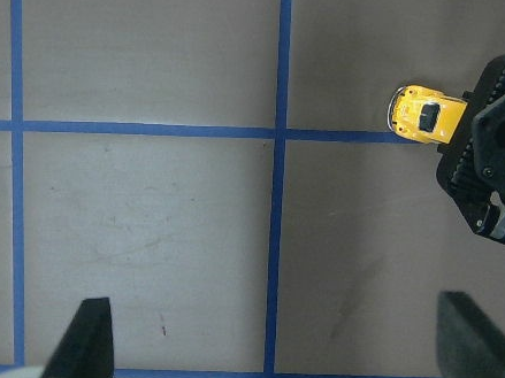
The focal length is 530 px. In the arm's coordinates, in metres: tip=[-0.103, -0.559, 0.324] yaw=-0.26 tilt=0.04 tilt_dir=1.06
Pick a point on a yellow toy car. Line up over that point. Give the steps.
Yellow toy car: pixel (425, 115)
Where the gripper would land: (242, 153)
Error right in the image ≈ 0.152 m
Error up in the image ≈ 0.035 m
Image right, in the arm's axes = (cos(yaw), sin(yaw)) = (cos(-0.26), sin(-0.26)) = (0.966, -0.257)
Image up, in the arm's axes = (-sin(yaw), cos(yaw)) = (0.257, 0.966)
Move = error right × image right + error up × image up = 0.152 × (0.966, -0.257) + 0.035 × (0.257, 0.966) = (0.156, -0.005) m
New position = tip + move = (-0.103, -0.559) + (0.156, -0.005) = (0.053, -0.564) m
Distance to move = √(0.156² + (-0.005)²) = 0.156 m
Lined up to begin with (within 0.02 m)? 0.156 ≥ 0.02, so no
